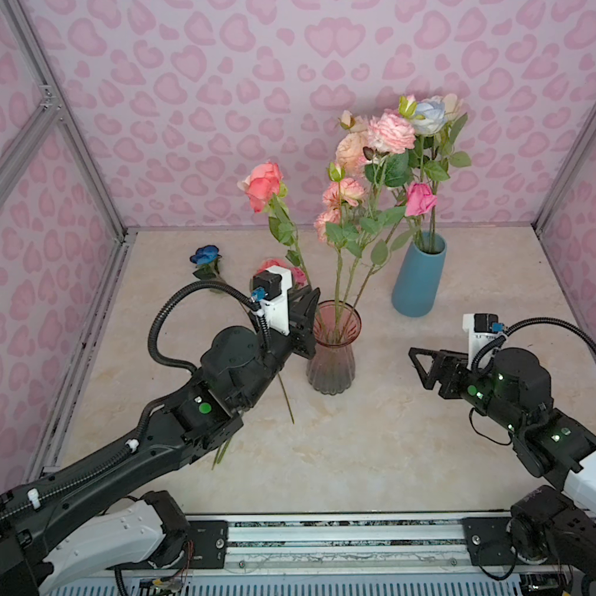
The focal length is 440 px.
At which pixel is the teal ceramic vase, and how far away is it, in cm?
(414, 295), 103.9 cm
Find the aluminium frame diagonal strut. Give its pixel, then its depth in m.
(0, 175), 0.772 m
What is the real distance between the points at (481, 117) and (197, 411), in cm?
88.9
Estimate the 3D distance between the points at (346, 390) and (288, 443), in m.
0.156
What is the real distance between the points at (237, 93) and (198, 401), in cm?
69.1
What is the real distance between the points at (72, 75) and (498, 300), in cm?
109.3
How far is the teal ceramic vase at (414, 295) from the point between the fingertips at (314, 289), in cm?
42.1
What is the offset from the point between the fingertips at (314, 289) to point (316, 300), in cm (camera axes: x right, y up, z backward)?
0.3, -1.7, 1.2
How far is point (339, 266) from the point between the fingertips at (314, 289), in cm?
9.5
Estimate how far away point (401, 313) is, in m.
1.051
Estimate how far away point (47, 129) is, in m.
0.891
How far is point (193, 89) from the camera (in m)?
0.962
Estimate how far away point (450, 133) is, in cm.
85.3
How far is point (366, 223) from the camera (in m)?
0.712
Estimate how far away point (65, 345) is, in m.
1.028
